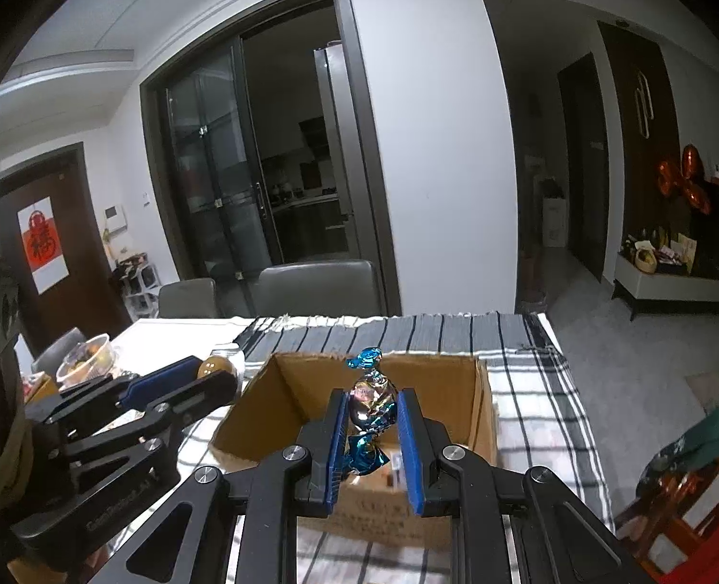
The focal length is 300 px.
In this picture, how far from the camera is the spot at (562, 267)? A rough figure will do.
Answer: 240 cm.
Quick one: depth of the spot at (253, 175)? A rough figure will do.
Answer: About 151 cm.
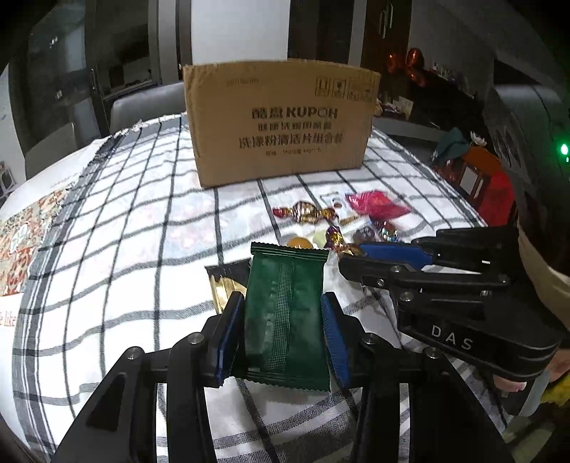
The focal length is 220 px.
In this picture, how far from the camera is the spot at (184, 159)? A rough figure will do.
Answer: 32 cm.
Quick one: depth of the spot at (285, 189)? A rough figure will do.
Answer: About 26 cm.
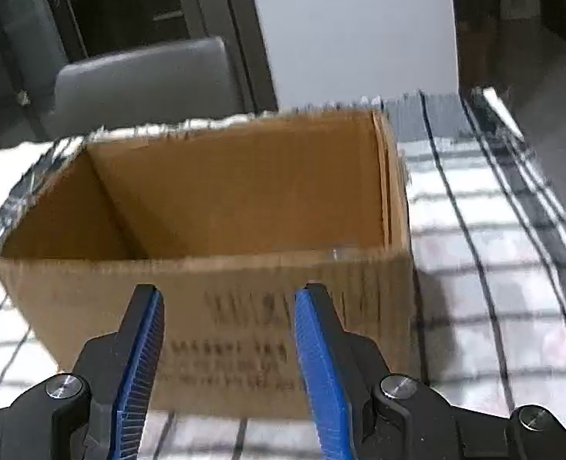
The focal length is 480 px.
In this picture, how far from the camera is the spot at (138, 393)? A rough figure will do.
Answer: 9 cm.
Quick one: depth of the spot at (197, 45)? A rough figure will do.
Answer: About 73 cm.
